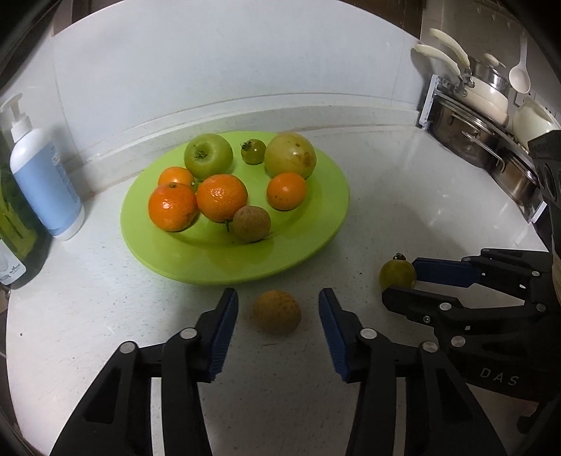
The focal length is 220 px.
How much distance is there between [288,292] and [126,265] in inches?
5.42

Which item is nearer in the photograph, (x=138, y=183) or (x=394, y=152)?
(x=138, y=183)

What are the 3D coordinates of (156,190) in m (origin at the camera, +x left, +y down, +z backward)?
(0.096, -0.038, -0.149)

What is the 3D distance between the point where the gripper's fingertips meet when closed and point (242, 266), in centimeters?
2.9

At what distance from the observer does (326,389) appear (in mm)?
102

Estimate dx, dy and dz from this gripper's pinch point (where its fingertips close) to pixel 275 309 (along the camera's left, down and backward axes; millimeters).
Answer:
(1, 4, 18)

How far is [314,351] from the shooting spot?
11.7 cm

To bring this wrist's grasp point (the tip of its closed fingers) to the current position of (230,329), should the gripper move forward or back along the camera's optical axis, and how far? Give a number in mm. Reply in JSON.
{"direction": "back", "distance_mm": 34}

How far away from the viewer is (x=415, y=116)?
413mm

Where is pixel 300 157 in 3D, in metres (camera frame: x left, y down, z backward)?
(-0.020, -0.071, -0.178)

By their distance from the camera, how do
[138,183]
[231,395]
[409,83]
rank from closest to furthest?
[231,395] < [138,183] < [409,83]

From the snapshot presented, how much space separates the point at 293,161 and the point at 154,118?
0.196 metres

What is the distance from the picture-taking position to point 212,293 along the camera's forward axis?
14.1 cm

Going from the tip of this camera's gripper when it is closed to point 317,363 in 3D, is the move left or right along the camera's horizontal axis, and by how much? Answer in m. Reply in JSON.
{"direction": "right", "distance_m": 0.024}

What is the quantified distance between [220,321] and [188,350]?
0.070 feet

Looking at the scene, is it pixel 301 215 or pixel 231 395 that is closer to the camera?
pixel 231 395

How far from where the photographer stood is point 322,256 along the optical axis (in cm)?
16.4

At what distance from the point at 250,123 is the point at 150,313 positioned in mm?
266

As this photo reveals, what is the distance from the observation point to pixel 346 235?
179mm

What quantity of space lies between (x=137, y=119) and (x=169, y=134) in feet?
0.169

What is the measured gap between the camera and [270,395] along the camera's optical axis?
0.326 ft

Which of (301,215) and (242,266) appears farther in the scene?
(301,215)

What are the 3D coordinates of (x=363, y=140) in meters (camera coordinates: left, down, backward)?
(-0.143, -0.164, -0.315)

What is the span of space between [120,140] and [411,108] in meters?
0.616

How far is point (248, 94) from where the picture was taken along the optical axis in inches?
9.94

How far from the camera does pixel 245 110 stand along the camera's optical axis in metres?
0.261

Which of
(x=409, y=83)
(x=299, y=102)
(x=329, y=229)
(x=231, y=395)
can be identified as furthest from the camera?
(x=409, y=83)
